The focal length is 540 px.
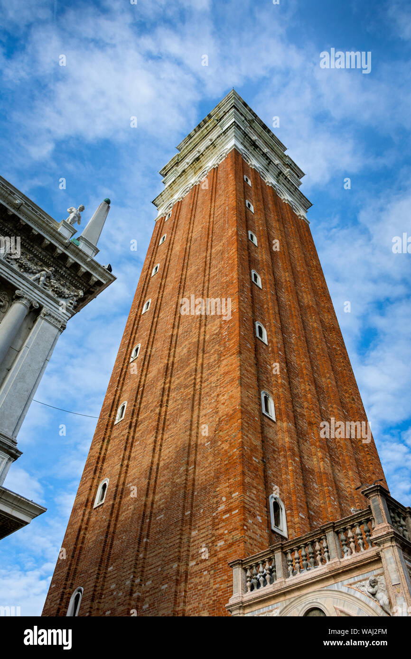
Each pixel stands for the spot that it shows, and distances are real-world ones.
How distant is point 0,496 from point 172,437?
9.99 meters

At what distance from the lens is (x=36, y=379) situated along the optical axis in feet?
38.8

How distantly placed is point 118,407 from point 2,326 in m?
12.7

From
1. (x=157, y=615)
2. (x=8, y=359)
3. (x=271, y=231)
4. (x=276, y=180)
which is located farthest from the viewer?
(x=276, y=180)

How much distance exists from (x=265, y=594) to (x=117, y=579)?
7.72 m

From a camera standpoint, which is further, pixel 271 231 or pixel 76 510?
pixel 271 231

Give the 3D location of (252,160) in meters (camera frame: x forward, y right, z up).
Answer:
(35.25, 3.03, 11.02)

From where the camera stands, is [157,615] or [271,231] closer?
[157,615]

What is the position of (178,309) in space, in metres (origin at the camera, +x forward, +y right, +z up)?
(25.58, -1.29, 0.93)

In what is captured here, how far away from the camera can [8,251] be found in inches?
510

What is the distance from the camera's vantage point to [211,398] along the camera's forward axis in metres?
18.6

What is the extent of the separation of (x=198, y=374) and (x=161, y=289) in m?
9.68

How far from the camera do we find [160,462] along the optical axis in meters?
18.8

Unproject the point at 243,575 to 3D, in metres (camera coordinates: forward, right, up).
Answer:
(11.22, 0.78, -5.08)

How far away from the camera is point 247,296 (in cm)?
2206

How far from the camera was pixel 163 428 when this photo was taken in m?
20.1

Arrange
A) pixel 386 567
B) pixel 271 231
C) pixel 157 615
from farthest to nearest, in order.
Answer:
1. pixel 271 231
2. pixel 157 615
3. pixel 386 567

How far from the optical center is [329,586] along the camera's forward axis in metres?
9.28

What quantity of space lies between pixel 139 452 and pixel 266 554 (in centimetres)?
988

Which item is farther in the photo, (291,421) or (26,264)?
(291,421)

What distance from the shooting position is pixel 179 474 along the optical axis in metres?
17.2

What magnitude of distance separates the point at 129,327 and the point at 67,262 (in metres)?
15.0

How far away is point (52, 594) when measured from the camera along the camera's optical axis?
18172 mm
